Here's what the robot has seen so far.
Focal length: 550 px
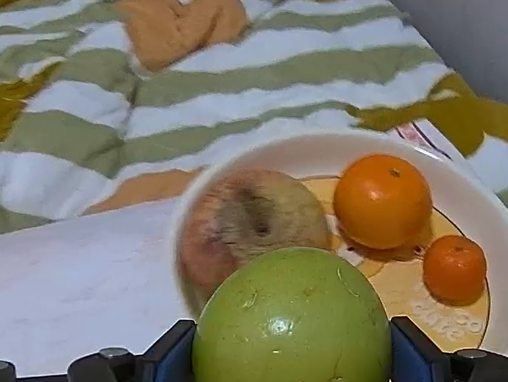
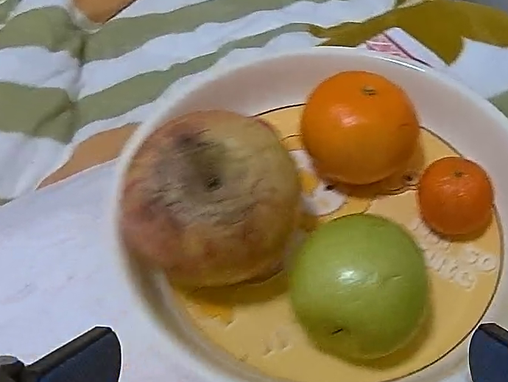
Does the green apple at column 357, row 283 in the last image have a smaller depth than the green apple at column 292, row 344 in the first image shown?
No
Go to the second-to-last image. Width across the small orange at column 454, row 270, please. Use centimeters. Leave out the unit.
3.6
